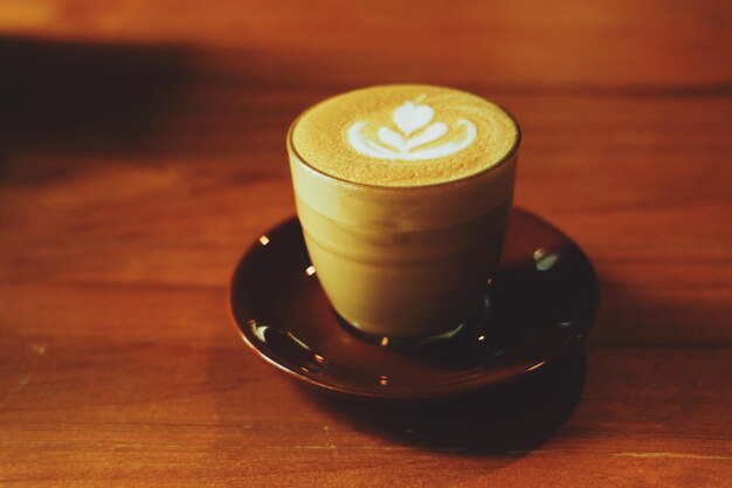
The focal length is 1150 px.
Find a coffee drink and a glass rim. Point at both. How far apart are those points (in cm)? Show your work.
Coffee drink: pixel (405, 204), depth ≈ 39.6 cm
Glass rim: pixel (401, 188), depth ≈ 39.3 cm
Offset in the image plane ≈ 0.5 cm
Depth offset = 39.6 − 39.3 = 0.3 cm
Straight-line distance = √(offset in the image plane² + depth offset²) = √(0.5² + 0.3²) = 0.6 cm
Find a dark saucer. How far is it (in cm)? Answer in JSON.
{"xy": [437, 370], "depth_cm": 42.7}
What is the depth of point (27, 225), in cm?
54.3
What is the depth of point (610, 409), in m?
0.41
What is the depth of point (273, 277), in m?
0.47
